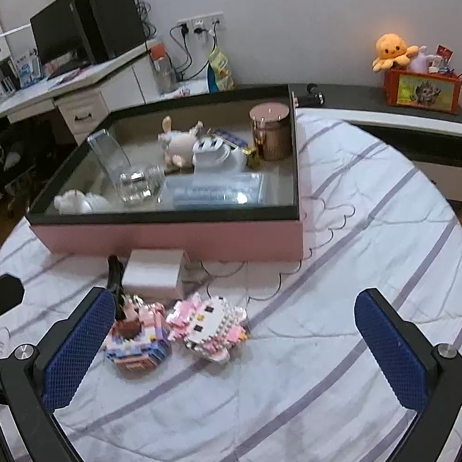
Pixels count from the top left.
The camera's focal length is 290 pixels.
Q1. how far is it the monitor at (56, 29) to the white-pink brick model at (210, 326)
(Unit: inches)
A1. Just about 71.2 inches.

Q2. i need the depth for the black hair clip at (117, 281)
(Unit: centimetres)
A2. About 22.5 centimetres.

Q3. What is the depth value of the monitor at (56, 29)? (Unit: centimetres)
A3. About 118.4 centimetres from the camera.

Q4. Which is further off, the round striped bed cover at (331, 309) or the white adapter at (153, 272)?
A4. Looks like the white adapter.

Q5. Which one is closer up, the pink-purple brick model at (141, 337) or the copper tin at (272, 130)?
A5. The pink-purple brick model is closest.

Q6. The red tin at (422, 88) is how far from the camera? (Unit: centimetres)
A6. Maybe 88.3 centimetres.

